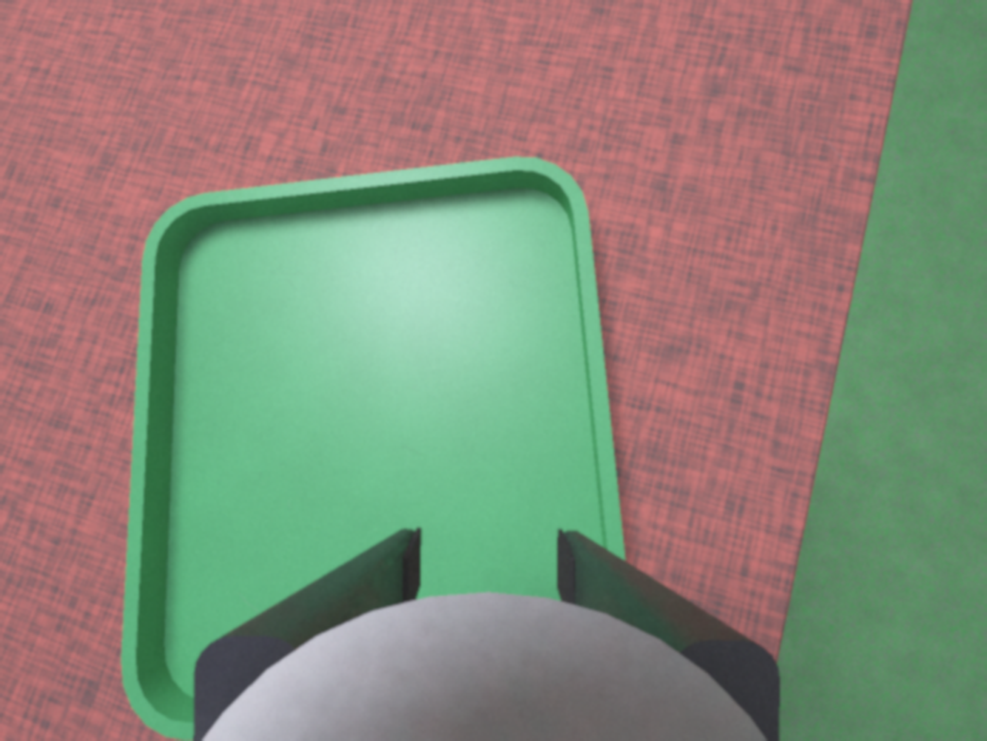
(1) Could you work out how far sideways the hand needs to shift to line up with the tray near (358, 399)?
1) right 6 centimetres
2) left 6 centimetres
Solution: 2
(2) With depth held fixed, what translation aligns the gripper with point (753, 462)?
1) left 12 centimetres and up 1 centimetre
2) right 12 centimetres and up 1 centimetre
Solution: 2
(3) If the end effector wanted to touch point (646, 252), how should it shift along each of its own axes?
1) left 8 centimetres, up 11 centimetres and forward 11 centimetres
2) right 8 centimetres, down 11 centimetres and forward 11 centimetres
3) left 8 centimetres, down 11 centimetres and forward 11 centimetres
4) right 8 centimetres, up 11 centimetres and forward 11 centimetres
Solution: 4
